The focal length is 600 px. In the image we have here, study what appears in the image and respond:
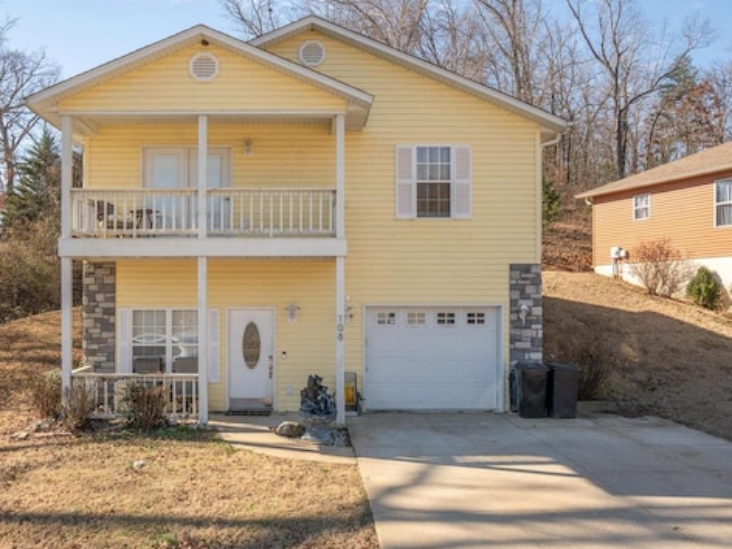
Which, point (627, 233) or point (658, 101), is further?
point (658, 101)

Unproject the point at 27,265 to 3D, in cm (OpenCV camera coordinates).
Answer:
(-996, -26, 1690)

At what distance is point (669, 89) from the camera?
34.8 metres

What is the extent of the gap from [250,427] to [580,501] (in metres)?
5.20

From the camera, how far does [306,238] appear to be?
989 cm

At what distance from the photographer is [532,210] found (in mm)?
11579

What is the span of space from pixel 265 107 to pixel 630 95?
3012 centimetres

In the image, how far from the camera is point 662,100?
34700mm

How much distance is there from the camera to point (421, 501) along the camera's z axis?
6245 millimetres

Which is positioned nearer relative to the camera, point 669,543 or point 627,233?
point 669,543

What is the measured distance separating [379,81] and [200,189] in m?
4.22

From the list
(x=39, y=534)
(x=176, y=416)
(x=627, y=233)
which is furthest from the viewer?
(x=627, y=233)

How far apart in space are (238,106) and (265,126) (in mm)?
1222

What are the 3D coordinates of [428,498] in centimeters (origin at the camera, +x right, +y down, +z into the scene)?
(66, 238, 636)

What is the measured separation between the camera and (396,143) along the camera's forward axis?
37.4 feet

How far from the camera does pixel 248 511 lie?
575 cm

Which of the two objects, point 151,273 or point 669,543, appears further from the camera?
point 151,273

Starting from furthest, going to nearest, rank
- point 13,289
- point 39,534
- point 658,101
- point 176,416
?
point 658,101 → point 13,289 → point 176,416 → point 39,534

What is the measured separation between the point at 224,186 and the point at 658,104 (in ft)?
102

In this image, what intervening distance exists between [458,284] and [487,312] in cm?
81

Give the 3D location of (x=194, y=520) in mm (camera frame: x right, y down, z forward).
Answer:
(-1615, 2313, 5478)

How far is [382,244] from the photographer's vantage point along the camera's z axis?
1129 cm

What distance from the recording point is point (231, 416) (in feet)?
34.0
